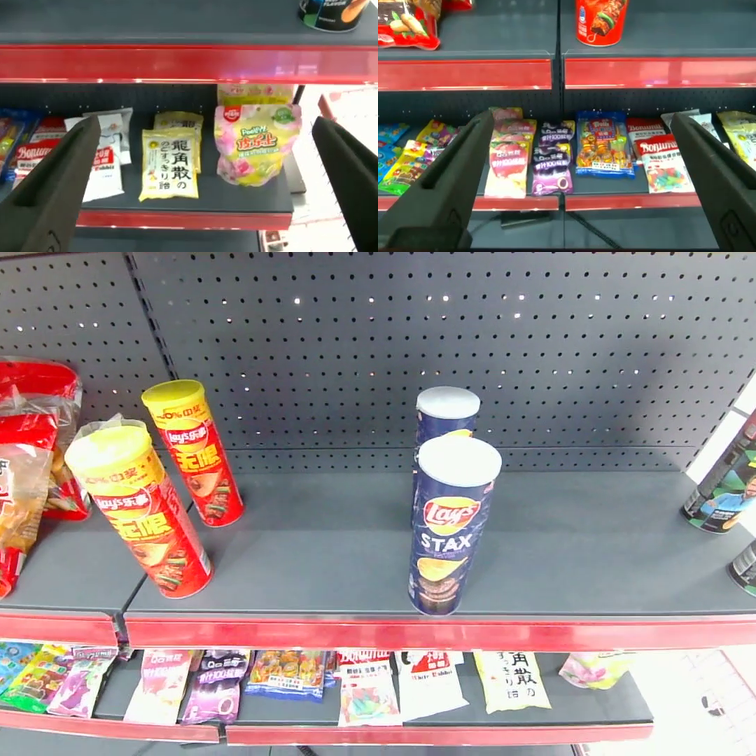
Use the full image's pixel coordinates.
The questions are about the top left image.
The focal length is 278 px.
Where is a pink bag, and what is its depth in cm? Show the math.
Position in the image: (256, 143)
Edges: (216, 144), (292, 144)
Size in the image = 292 − 216 = 76 px
Physical size ≈ 15.3 cm
Distance from the camera = focal length × physical size / size in the image = 278 × 15.3 / 76 = 56.0 cm
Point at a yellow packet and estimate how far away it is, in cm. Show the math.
Position in the image: (168, 164)
Edges: (143, 165), (193, 162)
Size in the image = √((193 − 143)² + (165 − 162)²) = 50 px
Physical size ≈ 11.8 cm
Distance from the camera = focal length × physical size / size in the image = 278 × 11.8 / 50 = 65.6 cm
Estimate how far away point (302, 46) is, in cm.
27.7
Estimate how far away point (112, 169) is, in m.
0.640
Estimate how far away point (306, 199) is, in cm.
112.9
